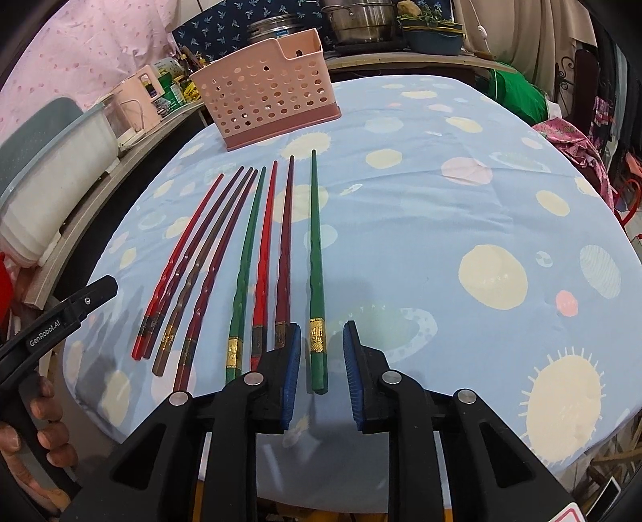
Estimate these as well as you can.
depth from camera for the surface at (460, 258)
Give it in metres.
Its depth is about 0.136 metres.
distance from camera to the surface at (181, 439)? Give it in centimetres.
It's 4.9 centimetres away.
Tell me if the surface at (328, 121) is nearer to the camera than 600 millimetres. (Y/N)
Y
